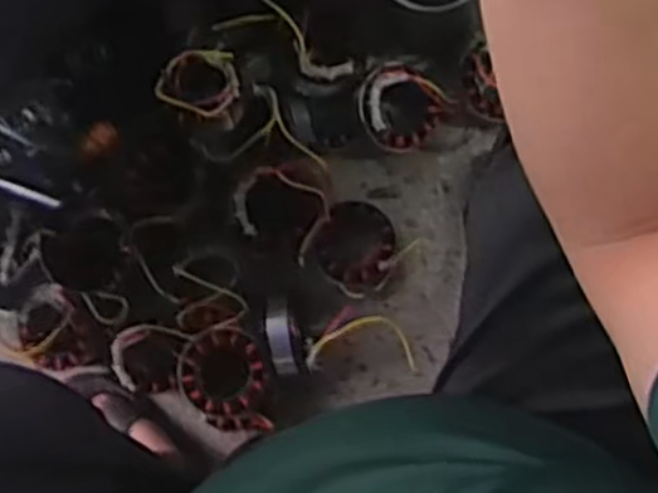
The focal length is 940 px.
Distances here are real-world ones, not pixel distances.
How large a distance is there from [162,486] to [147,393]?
39.4 centimetres

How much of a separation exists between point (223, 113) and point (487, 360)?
468 mm

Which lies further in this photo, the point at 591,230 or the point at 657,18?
the point at 591,230

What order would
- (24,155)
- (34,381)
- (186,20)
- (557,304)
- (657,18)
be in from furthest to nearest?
(24,155)
(186,20)
(34,381)
(557,304)
(657,18)

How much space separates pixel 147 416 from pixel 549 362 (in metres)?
0.598

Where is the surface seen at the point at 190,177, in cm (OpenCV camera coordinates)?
(-13.7, -6.8, 92.9)

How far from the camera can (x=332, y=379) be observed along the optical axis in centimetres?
100.0

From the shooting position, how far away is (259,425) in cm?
97.2

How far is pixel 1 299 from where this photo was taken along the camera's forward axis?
3.267 feet

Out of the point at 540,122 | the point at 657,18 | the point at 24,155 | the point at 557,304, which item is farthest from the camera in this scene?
the point at 24,155

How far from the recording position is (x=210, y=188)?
0.938 metres

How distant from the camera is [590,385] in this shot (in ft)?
1.669

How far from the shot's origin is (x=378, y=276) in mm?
972

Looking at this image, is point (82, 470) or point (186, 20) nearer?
point (82, 470)

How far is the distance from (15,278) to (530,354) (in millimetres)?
635

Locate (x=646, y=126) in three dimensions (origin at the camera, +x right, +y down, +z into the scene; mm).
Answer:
(127, -48, 370)

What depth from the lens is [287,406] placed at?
100.2 centimetres

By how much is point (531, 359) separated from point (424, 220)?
0.478 meters

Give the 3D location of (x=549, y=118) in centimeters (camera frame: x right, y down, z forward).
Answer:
(9.3, -5.4, 39.3)

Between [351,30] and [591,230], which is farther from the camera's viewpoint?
[351,30]

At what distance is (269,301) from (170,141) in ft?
0.610

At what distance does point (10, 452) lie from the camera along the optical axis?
61.6cm

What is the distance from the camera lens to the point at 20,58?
0.903 m
